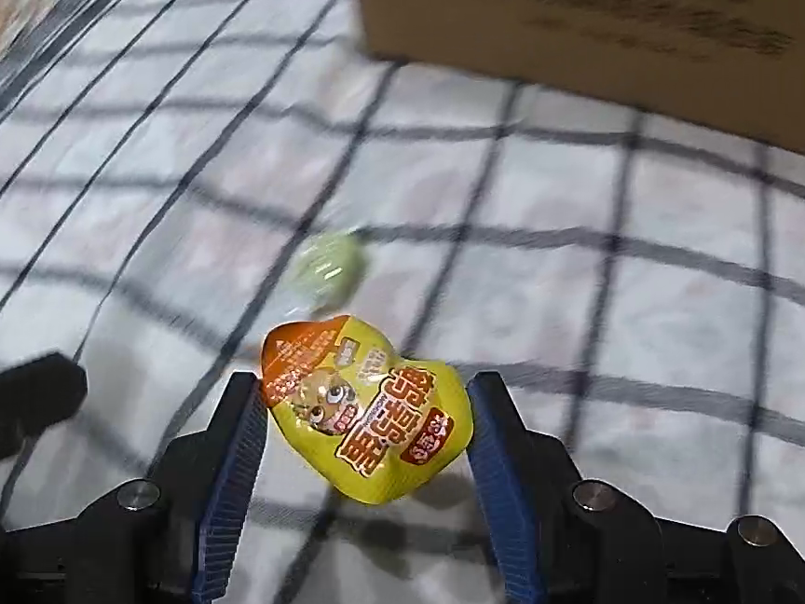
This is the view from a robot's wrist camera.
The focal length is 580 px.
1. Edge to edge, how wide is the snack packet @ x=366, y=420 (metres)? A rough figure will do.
0.03 m or so.
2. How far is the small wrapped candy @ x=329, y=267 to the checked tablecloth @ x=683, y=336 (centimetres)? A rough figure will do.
approx 12 cm
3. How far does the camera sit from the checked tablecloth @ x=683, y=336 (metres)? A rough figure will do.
It's 0.17 m away.
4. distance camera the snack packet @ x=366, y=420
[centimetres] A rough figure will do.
It's 11 cm away.
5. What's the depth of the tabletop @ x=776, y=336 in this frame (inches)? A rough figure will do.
Depth: 6 in.
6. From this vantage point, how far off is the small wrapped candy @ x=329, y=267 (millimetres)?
About 197 mm from the camera.
